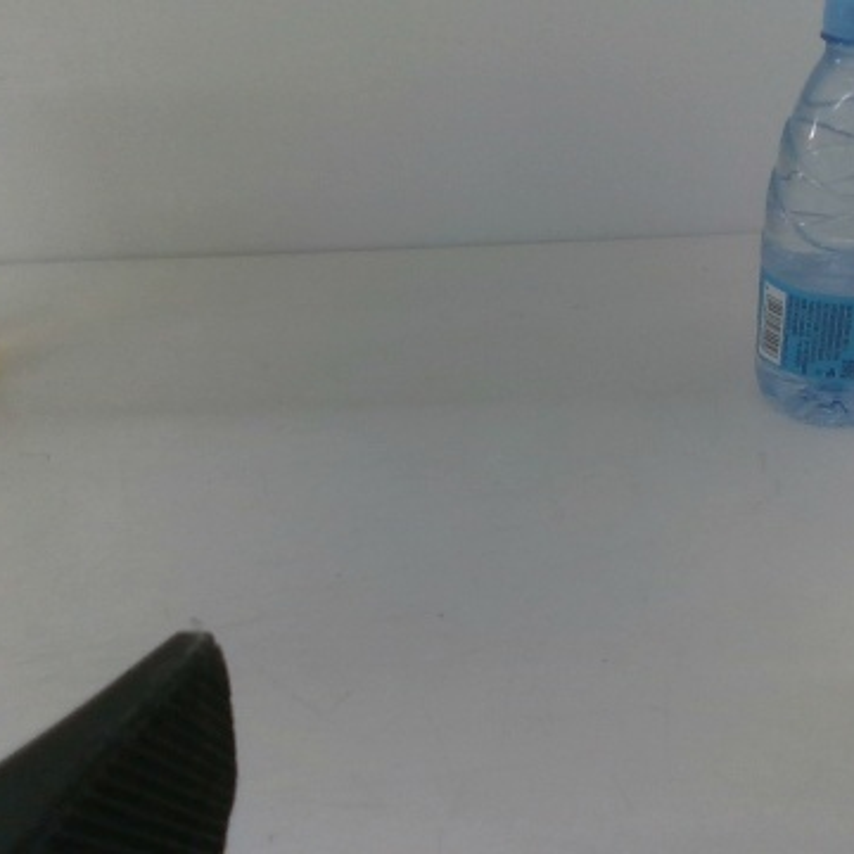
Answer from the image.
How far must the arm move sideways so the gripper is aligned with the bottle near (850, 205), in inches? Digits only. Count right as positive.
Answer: 5
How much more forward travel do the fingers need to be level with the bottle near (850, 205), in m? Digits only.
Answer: 0.30
